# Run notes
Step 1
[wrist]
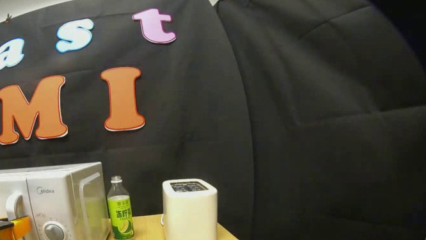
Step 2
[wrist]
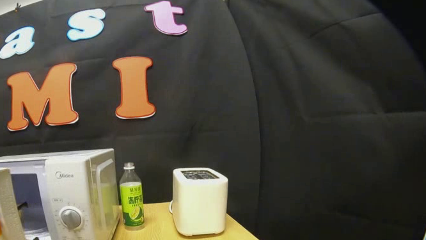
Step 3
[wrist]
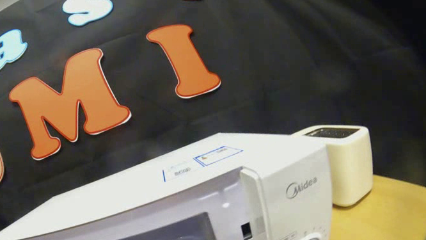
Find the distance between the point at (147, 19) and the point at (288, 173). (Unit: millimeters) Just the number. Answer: 665
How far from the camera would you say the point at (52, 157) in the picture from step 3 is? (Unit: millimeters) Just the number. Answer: 441
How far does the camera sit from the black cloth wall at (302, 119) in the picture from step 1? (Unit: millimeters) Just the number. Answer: 739
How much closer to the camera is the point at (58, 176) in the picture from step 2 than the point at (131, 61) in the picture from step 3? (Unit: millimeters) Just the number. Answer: 313
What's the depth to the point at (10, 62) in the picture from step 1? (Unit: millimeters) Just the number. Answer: 561
